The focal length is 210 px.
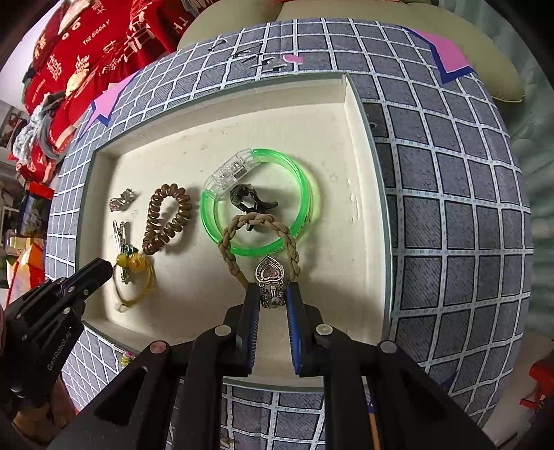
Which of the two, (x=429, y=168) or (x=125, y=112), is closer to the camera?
(x=429, y=168)

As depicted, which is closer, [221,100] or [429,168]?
[429,168]

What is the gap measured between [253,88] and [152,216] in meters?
0.133

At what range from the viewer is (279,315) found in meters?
0.139

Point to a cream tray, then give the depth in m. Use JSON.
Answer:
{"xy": [353, 114], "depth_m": 0.131}

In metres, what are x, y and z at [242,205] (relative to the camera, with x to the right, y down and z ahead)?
(-0.019, -0.020, 0.135)

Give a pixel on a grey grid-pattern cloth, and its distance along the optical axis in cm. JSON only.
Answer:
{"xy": [450, 225], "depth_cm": 12.0}

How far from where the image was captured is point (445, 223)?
0.121 metres

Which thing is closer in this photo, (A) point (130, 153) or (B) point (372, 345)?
(B) point (372, 345)

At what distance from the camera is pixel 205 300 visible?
0.153 m

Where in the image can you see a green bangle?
(258, 203)

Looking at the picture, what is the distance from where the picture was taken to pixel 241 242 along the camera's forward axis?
5.94 inches

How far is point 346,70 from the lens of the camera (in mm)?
154

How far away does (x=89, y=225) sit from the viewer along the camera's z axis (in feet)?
0.607

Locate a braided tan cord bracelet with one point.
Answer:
[256, 221]

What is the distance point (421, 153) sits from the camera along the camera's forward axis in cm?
13.1

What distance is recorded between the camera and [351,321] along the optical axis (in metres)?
0.129

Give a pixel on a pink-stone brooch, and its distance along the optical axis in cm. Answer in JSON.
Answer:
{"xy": [121, 200], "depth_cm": 17.9}

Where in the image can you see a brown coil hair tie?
(166, 217)

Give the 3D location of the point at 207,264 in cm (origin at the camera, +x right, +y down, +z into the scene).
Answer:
(-4.8, 2.1, 15.6)

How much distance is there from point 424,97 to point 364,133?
117mm

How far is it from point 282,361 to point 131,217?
0.193 metres

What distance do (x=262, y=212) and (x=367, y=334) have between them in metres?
0.110
